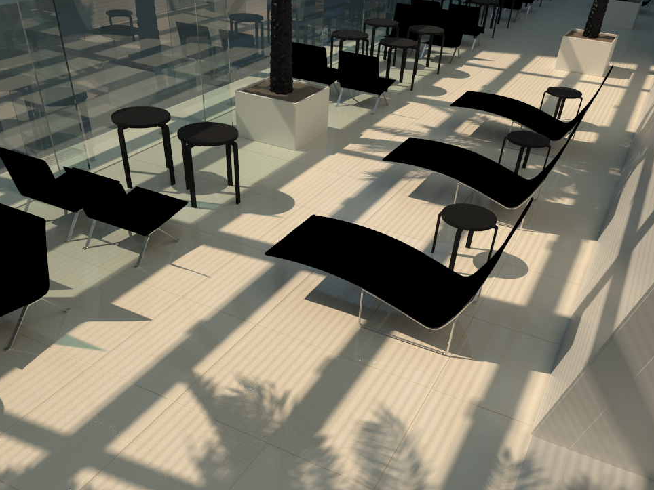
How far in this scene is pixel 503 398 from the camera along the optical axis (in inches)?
177

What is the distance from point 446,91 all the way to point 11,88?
25.4 feet

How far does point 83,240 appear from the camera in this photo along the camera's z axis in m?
6.33

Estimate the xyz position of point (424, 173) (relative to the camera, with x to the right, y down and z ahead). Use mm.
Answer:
(1319, -936, 8345)

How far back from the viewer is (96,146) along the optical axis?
25.5 feet

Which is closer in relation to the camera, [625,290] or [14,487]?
[14,487]

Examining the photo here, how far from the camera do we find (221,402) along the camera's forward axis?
4.32m

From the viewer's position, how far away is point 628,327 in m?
3.53

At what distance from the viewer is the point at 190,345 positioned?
4.89 meters

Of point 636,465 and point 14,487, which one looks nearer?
point 14,487

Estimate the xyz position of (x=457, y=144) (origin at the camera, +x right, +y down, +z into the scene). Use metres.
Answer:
(1.98, -1.49, 9.41)

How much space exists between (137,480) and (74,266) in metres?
2.86

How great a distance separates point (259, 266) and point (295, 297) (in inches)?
25.5

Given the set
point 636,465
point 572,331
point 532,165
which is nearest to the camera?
point 636,465

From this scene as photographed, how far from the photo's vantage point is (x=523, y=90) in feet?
39.9

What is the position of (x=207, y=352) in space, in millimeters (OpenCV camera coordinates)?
(-994, 881, 4825)

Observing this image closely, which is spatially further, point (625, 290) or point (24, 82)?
point (24, 82)

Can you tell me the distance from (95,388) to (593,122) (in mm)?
9442

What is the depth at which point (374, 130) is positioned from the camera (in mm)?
9755

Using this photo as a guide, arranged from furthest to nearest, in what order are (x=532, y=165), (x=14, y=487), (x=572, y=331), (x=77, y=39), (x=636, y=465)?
1. (x=532, y=165)
2. (x=77, y=39)
3. (x=572, y=331)
4. (x=636, y=465)
5. (x=14, y=487)

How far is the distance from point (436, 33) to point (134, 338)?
9.63m

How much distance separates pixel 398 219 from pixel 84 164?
3.67 meters

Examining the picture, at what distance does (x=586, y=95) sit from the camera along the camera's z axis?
39.7 ft
